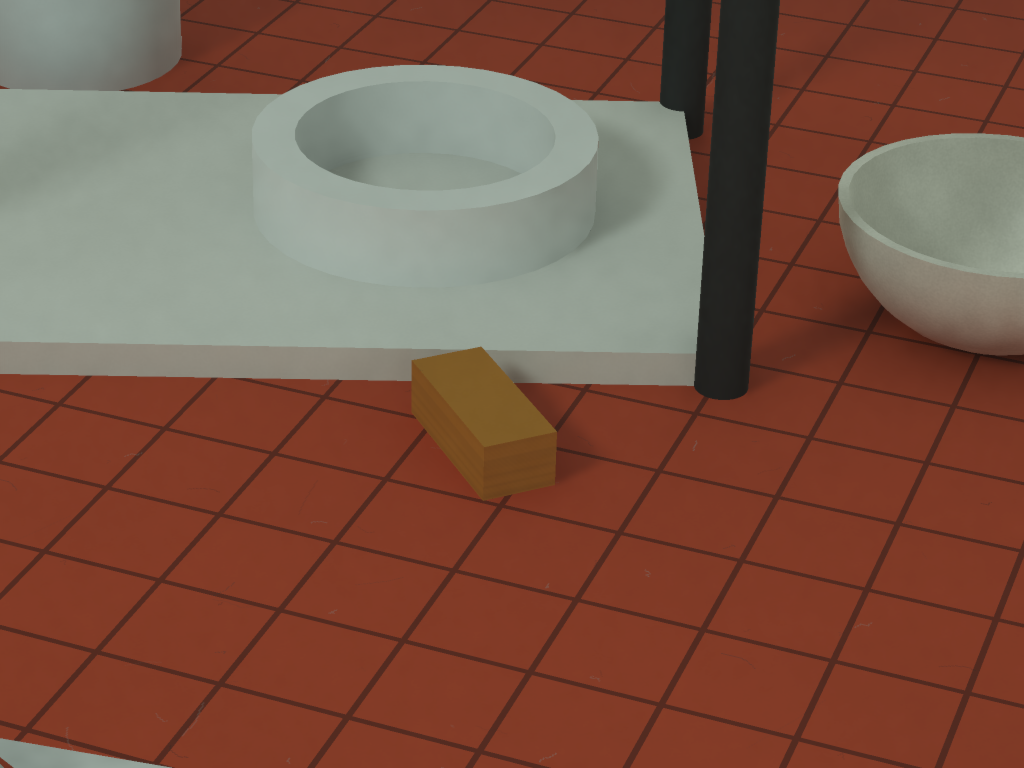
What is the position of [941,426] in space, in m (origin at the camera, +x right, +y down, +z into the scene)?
(0.114, 0.011, 0.696)

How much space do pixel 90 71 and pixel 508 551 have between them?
299mm

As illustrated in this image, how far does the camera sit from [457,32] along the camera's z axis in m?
0.921

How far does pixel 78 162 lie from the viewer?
799 mm

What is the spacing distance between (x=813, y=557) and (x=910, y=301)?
10.0cm

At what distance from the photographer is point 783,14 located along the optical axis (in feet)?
3.095

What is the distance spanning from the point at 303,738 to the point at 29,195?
0.863 ft

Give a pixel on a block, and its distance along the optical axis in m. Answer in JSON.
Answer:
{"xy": [483, 423], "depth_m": 0.660}

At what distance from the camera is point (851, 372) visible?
0.720 m

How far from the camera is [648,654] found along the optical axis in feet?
1.981

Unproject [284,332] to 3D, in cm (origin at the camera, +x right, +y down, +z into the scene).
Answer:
(-6.1, -1.4, 71.0)

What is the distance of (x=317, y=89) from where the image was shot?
2.597ft

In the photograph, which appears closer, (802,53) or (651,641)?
(651,641)

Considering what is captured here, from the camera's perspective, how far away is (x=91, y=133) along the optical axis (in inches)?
32.17

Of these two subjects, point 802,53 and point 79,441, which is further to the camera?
point 802,53

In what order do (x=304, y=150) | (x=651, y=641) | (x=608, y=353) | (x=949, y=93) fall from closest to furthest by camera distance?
(x=651, y=641) → (x=608, y=353) → (x=304, y=150) → (x=949, y=93)

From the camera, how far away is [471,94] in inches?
31.45

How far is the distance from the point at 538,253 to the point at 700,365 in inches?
2.62
